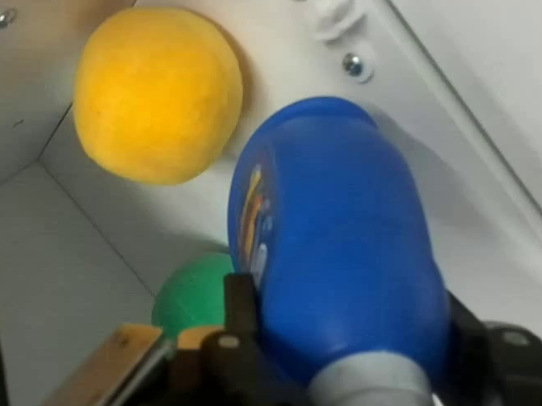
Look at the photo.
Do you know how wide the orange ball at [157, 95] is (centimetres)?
~7 cm

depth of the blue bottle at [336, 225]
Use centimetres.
~14 cm

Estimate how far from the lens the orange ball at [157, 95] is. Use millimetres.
~218 mm

